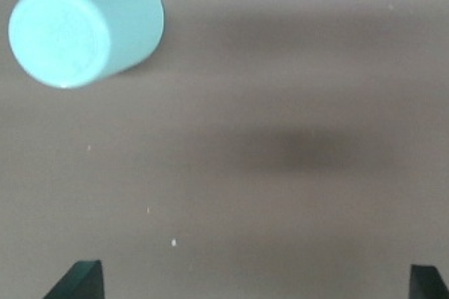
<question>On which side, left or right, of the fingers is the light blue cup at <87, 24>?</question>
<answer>Left, as far as I can tell.</answer>
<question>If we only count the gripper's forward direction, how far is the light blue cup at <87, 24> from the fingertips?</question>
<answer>Roughly 12.4 cm ahead of the tips.</answer>
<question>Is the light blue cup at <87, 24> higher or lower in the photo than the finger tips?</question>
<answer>The light blue cup at <87, 24> is higher in the photo.</answer>
